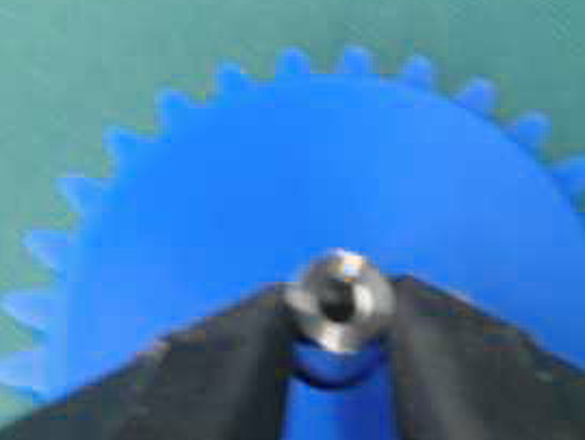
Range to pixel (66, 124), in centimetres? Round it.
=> About 22cm from the camera.
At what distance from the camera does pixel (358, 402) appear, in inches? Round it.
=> The depth is 7in.
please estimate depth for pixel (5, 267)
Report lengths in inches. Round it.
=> Looks like 8in.
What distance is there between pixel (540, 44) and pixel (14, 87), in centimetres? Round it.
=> It's about 8cm.
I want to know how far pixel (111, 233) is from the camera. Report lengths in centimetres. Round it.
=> Around 18cm.
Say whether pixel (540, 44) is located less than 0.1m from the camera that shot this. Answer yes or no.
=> No.
